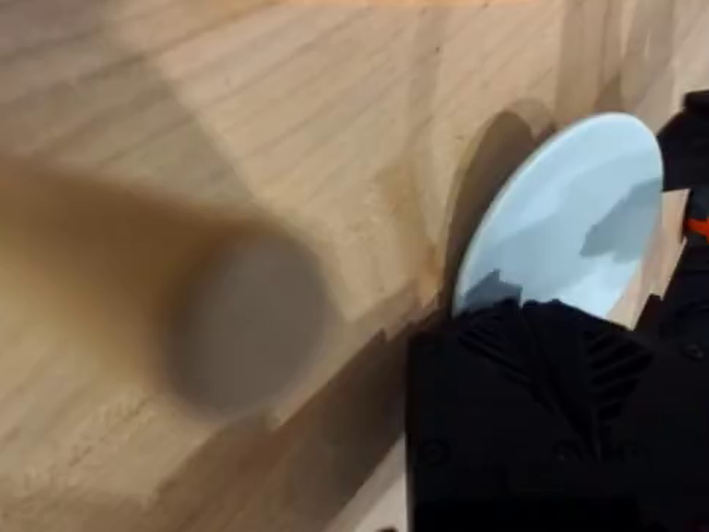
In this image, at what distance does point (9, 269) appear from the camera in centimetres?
7.7

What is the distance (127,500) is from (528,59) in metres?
0.181

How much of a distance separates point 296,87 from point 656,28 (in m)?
0.321

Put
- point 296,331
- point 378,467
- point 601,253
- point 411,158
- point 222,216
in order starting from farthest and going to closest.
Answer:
point 601,253 → point 378,467 → point 411,158 → point 296,331 → point 222,216

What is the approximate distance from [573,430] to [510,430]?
1.6 cm

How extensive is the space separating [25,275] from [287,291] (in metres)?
0.052

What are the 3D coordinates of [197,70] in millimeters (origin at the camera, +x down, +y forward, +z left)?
(-33, 93, 26)

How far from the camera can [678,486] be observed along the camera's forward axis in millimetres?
100

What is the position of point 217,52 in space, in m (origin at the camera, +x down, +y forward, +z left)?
(-0.037, 0.095, 0.023)

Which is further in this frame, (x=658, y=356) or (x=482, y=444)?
(x=658, y=356)

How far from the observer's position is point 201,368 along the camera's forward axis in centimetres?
10.7

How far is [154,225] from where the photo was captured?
9.2 cm

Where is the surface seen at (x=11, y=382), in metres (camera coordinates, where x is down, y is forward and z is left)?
(0.017, 0.081, 0.049)

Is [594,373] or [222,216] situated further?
[594,373]

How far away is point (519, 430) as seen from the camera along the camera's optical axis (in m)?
0.128

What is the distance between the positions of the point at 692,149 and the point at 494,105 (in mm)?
144

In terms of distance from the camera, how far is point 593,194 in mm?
189

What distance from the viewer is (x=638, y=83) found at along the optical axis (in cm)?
32.2

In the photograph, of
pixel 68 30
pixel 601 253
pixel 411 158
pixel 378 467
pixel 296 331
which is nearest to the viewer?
pixel 68 30

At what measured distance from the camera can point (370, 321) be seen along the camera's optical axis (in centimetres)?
14.9

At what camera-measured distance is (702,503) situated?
0.325 ft

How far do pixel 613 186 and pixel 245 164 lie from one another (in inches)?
5.72

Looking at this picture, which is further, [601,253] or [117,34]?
[601,253]
